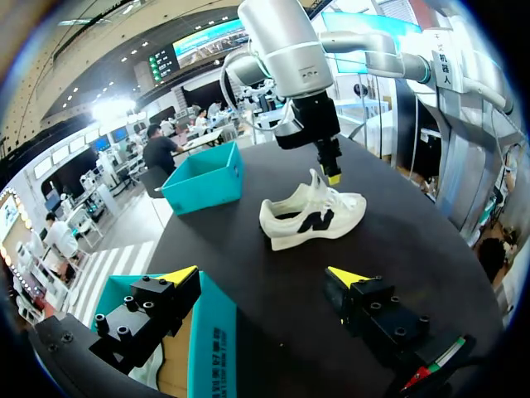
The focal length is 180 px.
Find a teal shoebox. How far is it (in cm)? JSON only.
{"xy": [207, 180], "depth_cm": 60.7}
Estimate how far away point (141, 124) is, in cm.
553.1
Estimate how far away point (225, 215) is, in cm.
60.3
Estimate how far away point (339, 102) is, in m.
2.048
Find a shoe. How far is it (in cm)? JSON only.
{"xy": [317, 211], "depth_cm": 38.7}
